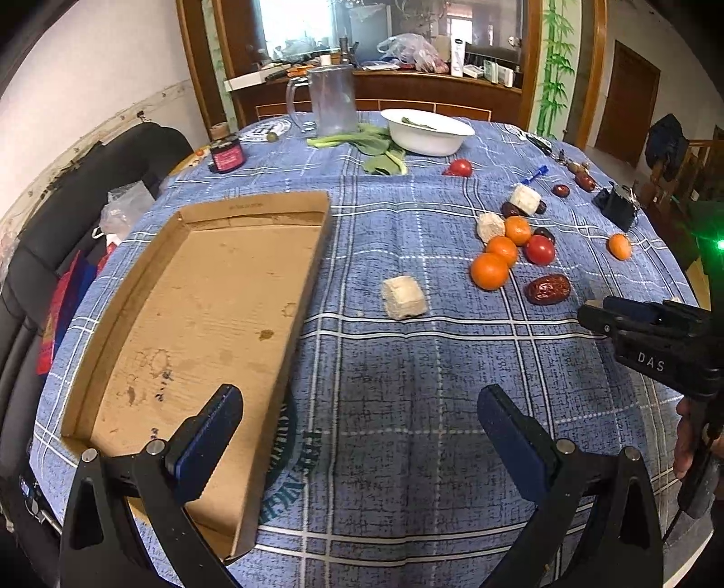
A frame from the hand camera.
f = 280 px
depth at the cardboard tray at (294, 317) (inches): 7.0
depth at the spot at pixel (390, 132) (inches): 14.9
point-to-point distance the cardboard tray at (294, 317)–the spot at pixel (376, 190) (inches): 8.7
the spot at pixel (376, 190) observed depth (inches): 12.8
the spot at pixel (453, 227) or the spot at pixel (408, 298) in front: spot at pixel (408, 298)
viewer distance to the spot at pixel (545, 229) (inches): 9.7
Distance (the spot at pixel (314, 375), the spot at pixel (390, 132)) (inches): 15.1
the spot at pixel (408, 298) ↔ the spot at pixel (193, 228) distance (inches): 11.4
